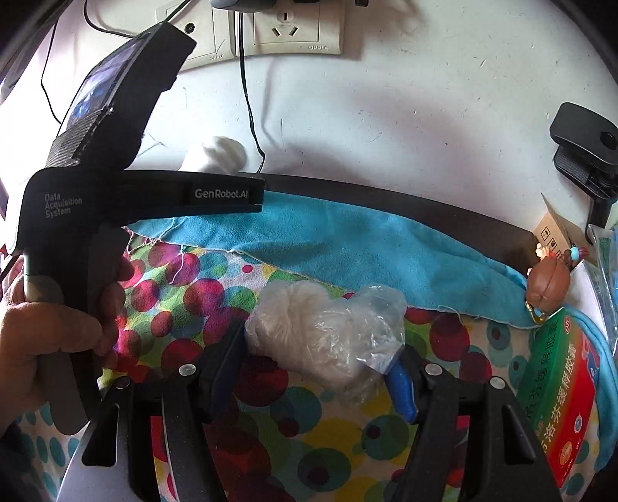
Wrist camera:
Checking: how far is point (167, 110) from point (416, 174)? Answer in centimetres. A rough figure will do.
Roughly 33 centimetres
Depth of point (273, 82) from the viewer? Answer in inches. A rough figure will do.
Roughly 8 inches
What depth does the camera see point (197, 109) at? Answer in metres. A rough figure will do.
Roughly 0.23 metres
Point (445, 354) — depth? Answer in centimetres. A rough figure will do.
Roughly 11 centimetres
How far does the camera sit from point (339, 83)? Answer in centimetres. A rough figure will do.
Roughly 19 centimetres
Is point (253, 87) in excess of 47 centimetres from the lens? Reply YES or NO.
NO
